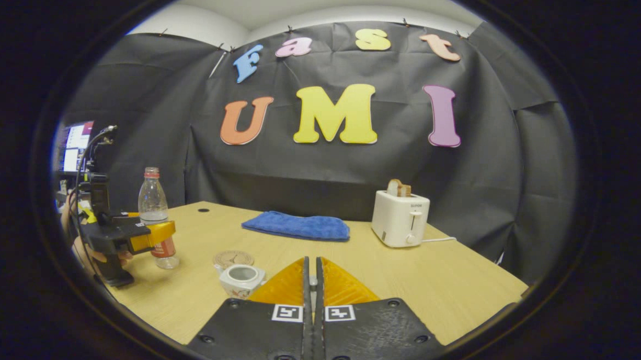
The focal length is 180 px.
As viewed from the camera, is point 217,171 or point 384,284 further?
point 217,171

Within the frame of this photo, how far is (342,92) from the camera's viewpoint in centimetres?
70.0

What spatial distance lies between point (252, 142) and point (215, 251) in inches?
24.49

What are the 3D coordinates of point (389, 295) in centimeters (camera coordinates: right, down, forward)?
(12.8, 24.1, 23.7)

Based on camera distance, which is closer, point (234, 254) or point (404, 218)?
point (234, 254)

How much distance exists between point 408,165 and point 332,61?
2.328ft

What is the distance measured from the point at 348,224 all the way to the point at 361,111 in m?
0.53

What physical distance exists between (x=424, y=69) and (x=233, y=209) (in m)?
1.21

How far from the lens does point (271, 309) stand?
0.207 ft

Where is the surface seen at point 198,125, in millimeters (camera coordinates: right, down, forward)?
(-781, -401, 878)

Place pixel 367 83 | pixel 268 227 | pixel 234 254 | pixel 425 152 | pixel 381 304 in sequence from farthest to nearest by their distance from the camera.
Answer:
1. pixel 367 83
2. pixel 425 152
3. pixel 268 227
4. pixel 234 254
5. pixel 381 304

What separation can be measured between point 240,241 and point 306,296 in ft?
1.46

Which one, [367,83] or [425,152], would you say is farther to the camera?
[367,83]

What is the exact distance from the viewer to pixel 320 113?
0.73 m

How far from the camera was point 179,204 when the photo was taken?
803 millimetres

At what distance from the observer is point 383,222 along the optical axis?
1.675 ft

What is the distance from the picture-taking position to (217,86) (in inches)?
35.74

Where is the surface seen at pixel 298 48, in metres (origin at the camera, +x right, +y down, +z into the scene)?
(-0.126, -0.924, 0.784)

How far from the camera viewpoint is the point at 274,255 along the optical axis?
395 millimetres

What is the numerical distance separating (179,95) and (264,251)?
3.983ft

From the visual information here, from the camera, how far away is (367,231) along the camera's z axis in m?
0.61

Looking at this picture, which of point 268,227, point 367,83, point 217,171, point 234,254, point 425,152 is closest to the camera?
point 234,254

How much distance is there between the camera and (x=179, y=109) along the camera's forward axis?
76.4 cm
